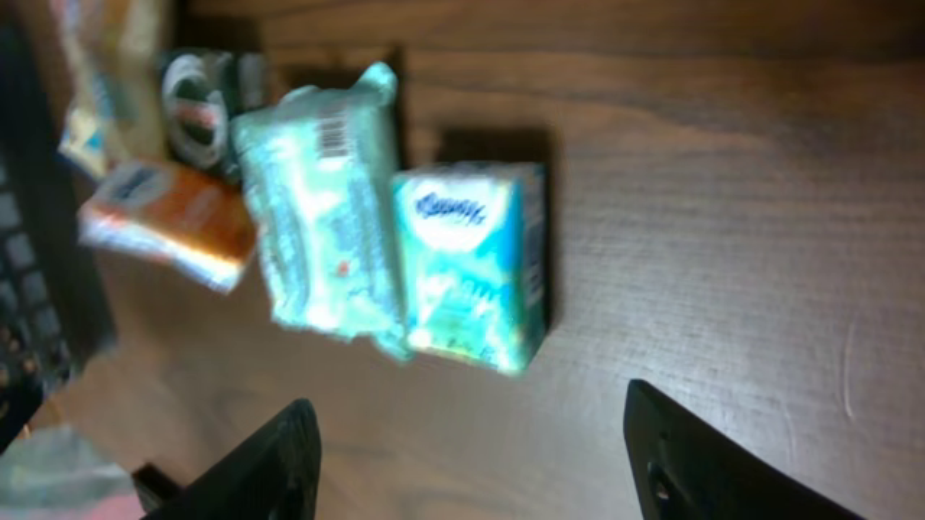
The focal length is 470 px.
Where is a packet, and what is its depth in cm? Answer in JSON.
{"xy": [162, 214], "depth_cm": 22.4}
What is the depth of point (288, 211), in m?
0.204
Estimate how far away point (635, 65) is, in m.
0.145
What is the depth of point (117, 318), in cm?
47.7
